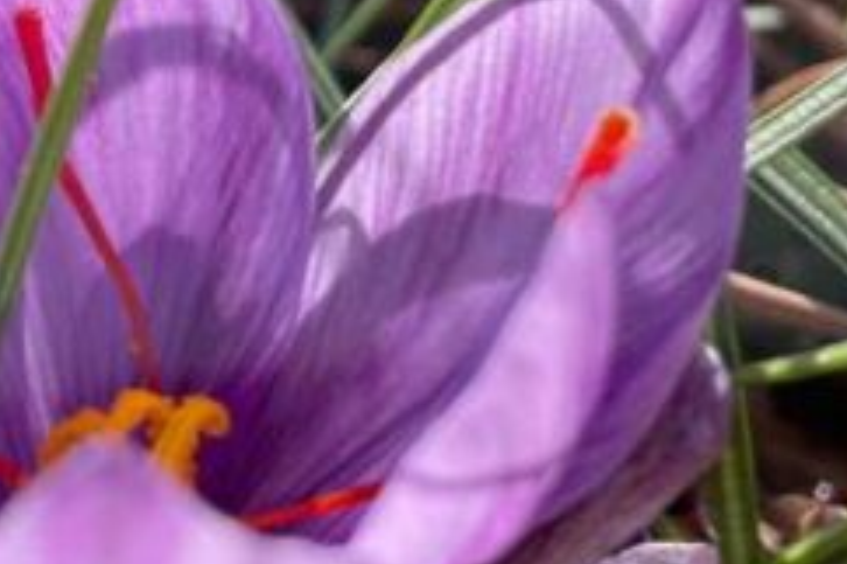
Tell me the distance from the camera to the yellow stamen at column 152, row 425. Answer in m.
~0.235 m
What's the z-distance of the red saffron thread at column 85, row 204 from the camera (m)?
~0.234 m
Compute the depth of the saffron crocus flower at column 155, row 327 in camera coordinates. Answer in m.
~0.240 m
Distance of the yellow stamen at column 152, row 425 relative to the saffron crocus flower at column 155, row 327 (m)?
~0.007 m
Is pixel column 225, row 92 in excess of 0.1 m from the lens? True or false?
true
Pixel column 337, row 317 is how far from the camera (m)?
~0.236 m
